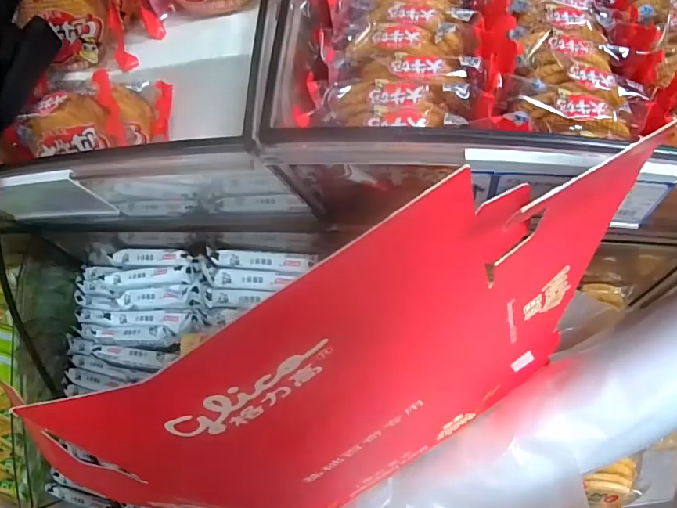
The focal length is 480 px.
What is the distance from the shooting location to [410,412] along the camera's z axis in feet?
0.77

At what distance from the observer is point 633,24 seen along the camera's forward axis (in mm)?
232

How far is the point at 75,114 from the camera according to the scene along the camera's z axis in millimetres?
252

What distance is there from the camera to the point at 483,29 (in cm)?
24.4

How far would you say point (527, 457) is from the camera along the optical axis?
27.4 cm

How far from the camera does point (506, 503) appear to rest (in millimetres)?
285

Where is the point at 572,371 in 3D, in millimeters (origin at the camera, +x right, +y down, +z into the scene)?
(156, 78, 288)

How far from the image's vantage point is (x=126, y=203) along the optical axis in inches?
16.78

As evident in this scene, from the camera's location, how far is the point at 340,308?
0.411 ft

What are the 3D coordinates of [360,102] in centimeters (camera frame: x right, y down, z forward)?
(1.1, -7.8, 24.0)

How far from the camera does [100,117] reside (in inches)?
10.12
